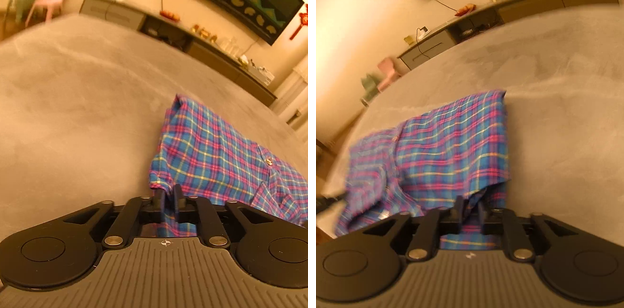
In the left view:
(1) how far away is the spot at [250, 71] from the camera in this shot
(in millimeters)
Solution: Approx. 1618 millimeters
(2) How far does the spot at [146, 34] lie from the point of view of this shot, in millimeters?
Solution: Approx. 1365 millimeters
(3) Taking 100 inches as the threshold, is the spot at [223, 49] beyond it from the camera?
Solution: No
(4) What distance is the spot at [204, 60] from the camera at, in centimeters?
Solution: Approx. 141.7 centimeters
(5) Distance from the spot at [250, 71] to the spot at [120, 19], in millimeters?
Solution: Approx. 1447 millimeters
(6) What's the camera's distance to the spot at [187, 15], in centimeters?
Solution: Approx. 136.6 centimeters
